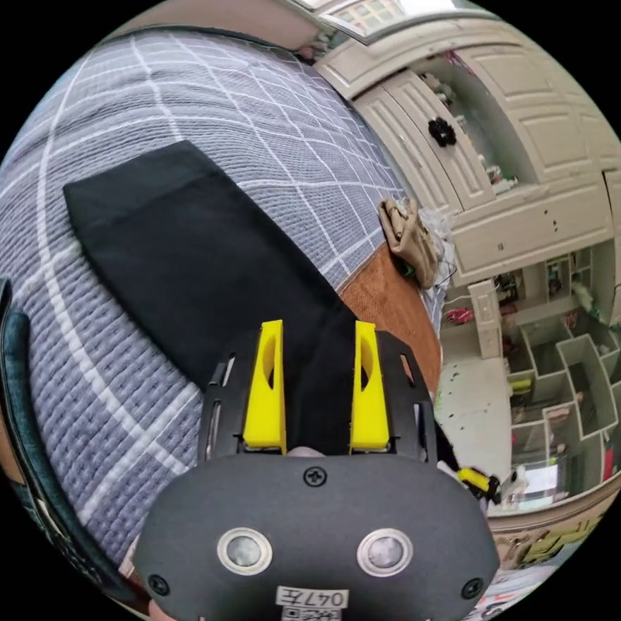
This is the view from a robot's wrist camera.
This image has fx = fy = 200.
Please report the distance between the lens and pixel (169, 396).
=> 25.0 cm
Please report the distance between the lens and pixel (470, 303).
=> 244.5 cm
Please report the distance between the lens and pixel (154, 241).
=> 29.0 cm
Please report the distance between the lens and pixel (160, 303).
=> 27.7 cm
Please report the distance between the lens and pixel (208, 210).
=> 38.6 cm
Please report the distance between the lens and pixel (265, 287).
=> 44.6 cm
